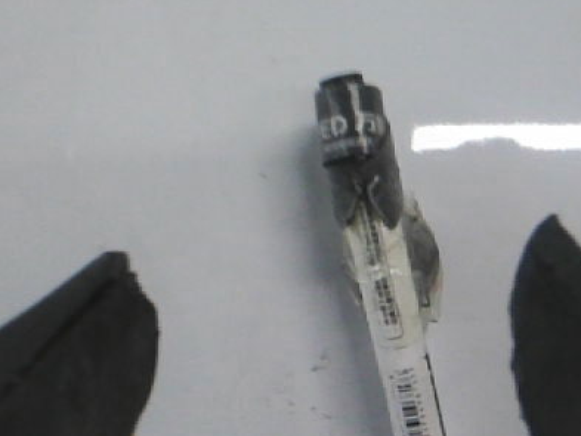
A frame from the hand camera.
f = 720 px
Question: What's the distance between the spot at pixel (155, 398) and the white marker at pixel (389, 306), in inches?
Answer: about 3 in

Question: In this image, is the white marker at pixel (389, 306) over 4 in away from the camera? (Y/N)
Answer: Y

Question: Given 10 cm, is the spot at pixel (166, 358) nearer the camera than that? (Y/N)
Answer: N

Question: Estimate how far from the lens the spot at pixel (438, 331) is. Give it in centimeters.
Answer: about 23 cm

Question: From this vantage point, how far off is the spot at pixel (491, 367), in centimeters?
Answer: about 23 cm

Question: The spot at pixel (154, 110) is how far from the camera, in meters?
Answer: about 0.23 m

